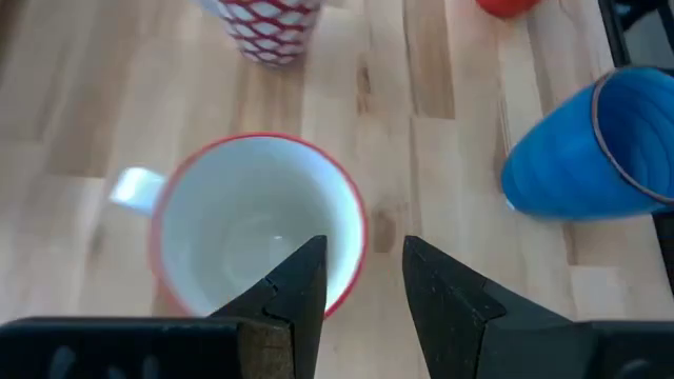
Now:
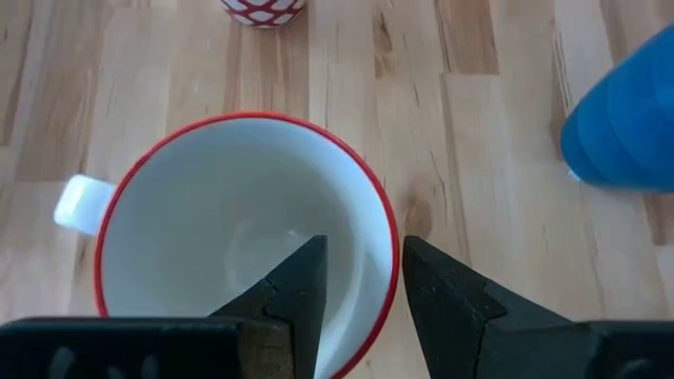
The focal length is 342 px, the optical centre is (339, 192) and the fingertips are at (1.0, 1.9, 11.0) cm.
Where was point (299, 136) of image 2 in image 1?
[302, 154]
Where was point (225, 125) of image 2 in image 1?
[248, 142]
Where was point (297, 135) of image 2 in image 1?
[301, 153]
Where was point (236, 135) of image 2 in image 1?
[257, 152]
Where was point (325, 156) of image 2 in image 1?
[320, 171]
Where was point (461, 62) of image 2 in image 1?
[426, 107]
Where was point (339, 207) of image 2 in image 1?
[324, 214]
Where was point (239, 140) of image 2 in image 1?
[258, 156]
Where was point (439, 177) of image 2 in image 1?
[403, 198]
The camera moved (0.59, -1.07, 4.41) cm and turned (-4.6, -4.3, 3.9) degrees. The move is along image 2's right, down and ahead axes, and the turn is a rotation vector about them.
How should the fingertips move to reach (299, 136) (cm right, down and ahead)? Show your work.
Same point in image 1: (302, 154)
Lens distortion: small
Corrected for the turn = (302, 154) rotated by (4.6, 4.3, -3.9) degrees = (324, 128)
Parallax in x = 324 - 299 = 25 px
Pixels from centre = 324 - 339 = -15 px
Depth = (focal length · move right - pixels from centre · move ahead) / parallax = (342 · 0.59 - (-15) · 4.41) / 25 = (201.78 - (-66.15)) / 25 = 267.93 / 25 = 10.7 cm
Right of the camera = (x - centre x) · depth / focal length = (299 - 339) · 10.7 / 342 = -1.3 cm
Down from the camera = (y - centre y) · depth / focal length = (136 - 192) · 10.7 / 342 = -1.8 cm
Offset = (right, down, depth) - fingertips = (-1.3, -1.8, 10.7) - (1.0, 1.9, 11.0) = (-2.3, -3.7, -0.3) cm
Is that point where the fingertips would close? no
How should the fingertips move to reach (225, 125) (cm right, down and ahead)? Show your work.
Same point in image 1: (248, 142)
Lens distortion: small
Corrected for the turn = (248, 142) rotated by (4.6, 4.3, -3.9) degrees = (270, 120)
Parallax in x = 270 - 225 = 45 px
Pixels from centre = 270 - 339 = -69 px
Depth = (focal length · move right - pixels from centre · move ahead) / parallax = (342 · 0.59 - (-69) · 4.41) / 45 = (201.78 - (-304.29)) / 45 = 506.07 / 45 = 11.2 cm
Right of the camera = (x - centre x) · depth / focal length = (225 - 339) · 11.2 / 342 = -3.7 cm
Down from the camera = (y - centre y) · depth / focal length = (125 - 192) · 11.2 / 342 = -2.2 cm
Offset = (right, down, depth) - fingertips = (-3.7, -2.2, 11.2) - (1.0, 1.9, 11.0) = (-4.7, -4.1, 0.2) cm
Is that point where the fingertips would close? no
